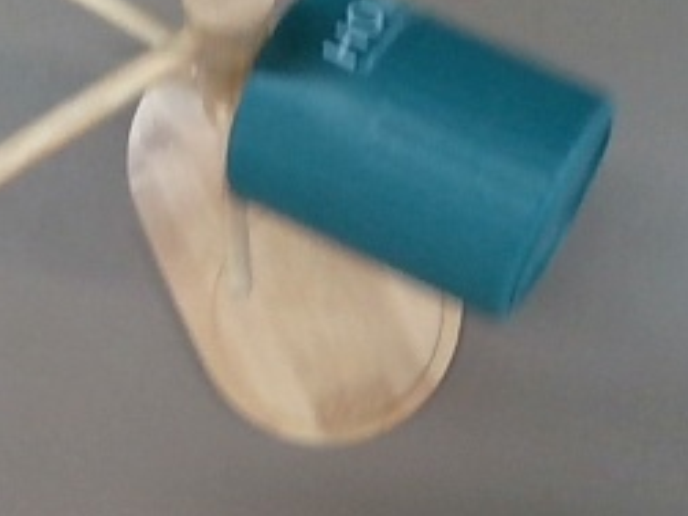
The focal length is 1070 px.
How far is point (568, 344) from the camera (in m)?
0.564
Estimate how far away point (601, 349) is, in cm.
56.5
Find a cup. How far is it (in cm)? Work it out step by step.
Pixel: (426, 179)
Endpoints: (361, 255), (466, 31)
Size in the image = √((466 - 361)² + (255 - 31)²) = 247 px
Real size ≈ 7.2 cm
Distance = focal length × real size / size in the image = 1070 × 7.2 / 247 = 31.2 cm
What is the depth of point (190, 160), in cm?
54.6
